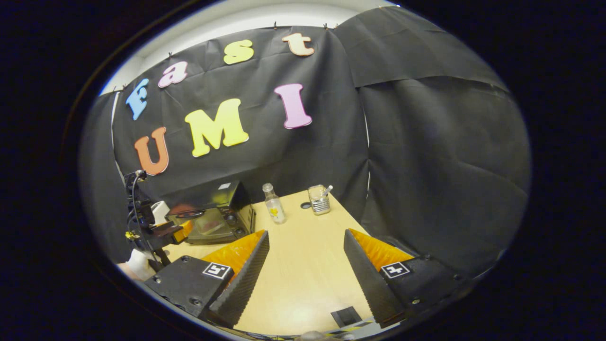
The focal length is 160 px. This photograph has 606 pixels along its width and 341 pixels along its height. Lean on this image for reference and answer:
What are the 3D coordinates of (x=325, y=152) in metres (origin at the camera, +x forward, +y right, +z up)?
(0.910, 0.136, 0.153)

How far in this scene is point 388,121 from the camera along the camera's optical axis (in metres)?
0.698

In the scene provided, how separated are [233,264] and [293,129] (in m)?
0.818

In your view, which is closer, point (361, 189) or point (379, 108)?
point (379, 108)

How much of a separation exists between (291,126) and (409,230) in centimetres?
104.3

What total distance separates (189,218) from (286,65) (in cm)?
102.3

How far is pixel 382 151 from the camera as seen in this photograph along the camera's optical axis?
84.3 cm

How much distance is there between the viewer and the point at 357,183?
104.8 centimetres

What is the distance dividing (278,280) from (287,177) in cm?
64.7

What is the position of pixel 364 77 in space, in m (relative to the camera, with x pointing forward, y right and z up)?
(0.687, 0.376, 0.677)

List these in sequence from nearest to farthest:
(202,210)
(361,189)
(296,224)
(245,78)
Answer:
(202,210)
(296,224)
(245,78)
(361,189)

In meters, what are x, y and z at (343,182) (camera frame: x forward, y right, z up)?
(1.009, 0.273, -0.062)

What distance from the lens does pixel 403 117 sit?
584 mm

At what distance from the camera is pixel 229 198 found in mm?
467

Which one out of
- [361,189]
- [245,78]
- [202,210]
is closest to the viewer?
[202,210]

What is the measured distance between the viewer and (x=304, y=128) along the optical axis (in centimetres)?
82.9

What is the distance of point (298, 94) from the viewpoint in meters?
0.754

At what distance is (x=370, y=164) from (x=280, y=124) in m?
0.689

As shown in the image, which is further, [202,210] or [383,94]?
[383,94]

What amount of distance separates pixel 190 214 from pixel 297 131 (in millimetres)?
708

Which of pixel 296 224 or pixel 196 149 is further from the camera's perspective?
pixel 196 149

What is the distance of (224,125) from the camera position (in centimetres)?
70.8

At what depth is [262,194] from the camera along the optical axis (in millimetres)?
863
